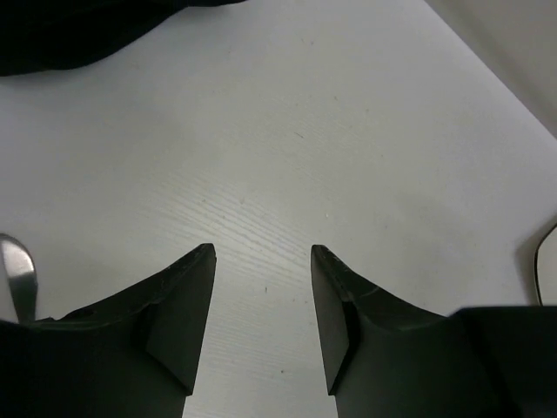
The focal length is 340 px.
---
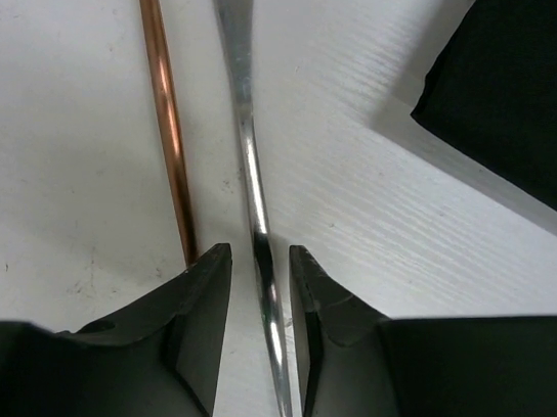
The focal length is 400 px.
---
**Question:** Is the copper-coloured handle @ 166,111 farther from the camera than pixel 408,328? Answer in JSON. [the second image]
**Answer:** {"result": true}

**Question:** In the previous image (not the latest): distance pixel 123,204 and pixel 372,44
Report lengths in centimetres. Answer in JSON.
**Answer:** {"result_cm": 31.8}

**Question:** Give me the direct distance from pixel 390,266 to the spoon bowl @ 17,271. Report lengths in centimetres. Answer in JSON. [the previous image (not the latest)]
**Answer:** {"result_cm": 32.4}

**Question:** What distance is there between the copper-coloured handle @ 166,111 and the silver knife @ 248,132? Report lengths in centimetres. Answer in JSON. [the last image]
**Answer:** {"result_cm": 3.0}

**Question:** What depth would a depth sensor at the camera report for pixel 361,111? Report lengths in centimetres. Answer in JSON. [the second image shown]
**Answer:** {"result_cm": 14.8}

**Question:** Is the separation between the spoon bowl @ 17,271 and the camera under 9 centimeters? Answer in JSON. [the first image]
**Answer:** {"result": false}

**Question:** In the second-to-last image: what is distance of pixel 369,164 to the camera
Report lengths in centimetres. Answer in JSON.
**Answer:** {"result_cm": 36.5}

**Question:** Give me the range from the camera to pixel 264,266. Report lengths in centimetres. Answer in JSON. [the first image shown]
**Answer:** {"result_cm": 29.5}

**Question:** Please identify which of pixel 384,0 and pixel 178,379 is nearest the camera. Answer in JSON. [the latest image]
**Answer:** {"result": "pixel 178,379"}

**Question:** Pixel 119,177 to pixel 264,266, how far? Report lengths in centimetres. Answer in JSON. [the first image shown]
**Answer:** {"result_cm": 13.4}

